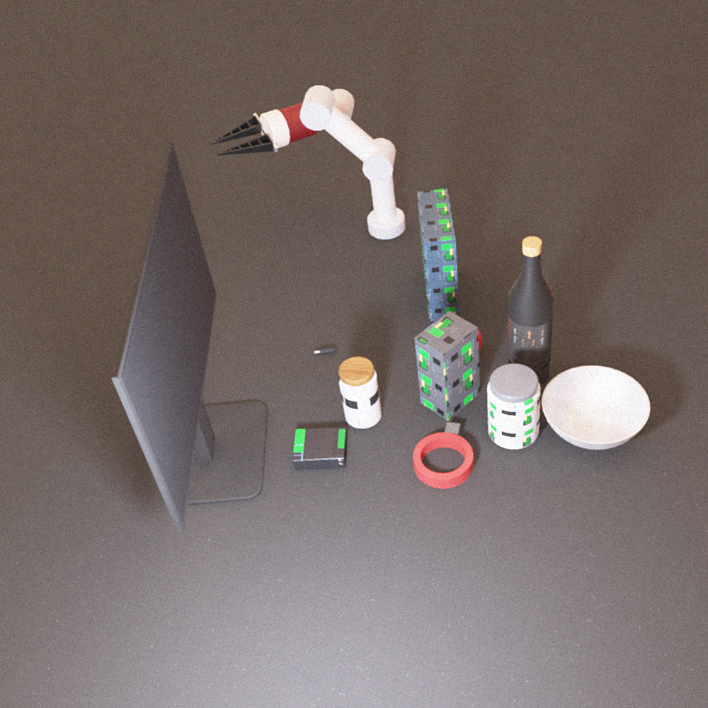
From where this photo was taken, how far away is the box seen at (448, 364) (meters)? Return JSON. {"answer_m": 1.55}
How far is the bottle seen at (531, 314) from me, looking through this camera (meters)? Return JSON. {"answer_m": 1.55}
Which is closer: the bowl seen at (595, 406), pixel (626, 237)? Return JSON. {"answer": "bowl seen at (595, 406)"}
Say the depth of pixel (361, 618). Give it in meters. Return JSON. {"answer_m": 1.38}
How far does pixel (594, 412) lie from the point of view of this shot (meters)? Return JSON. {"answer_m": 1.61}
